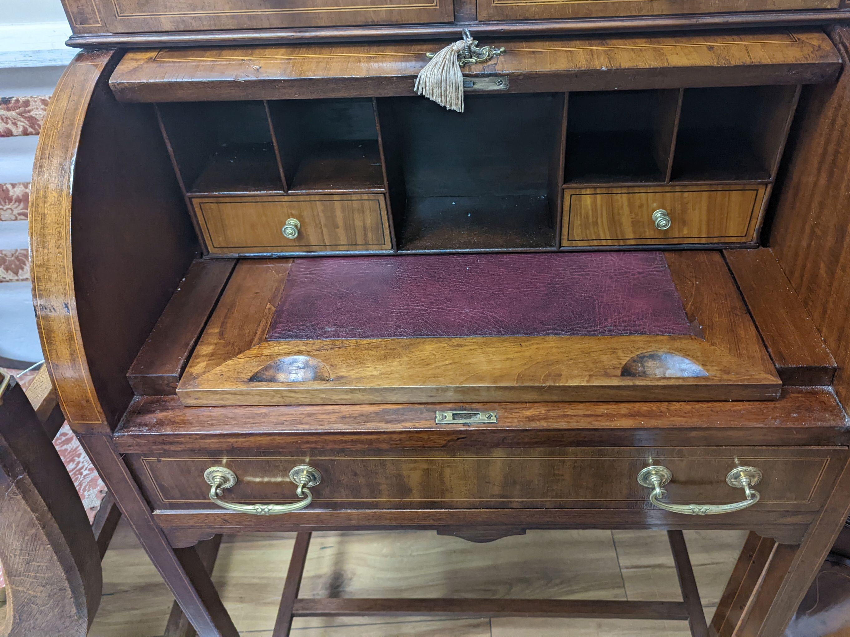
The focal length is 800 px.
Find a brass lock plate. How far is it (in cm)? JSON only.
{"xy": [465, 417], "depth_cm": 79.0}
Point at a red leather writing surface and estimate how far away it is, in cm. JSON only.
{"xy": [476, 296], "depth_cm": 89.8}
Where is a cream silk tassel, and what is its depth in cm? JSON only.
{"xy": [444, 79], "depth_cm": 77.6}
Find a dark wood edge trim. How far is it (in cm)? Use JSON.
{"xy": [476, 29], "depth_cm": 80.2}
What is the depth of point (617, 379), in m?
0.79
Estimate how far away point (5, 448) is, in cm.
78.0
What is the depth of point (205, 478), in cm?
83.7
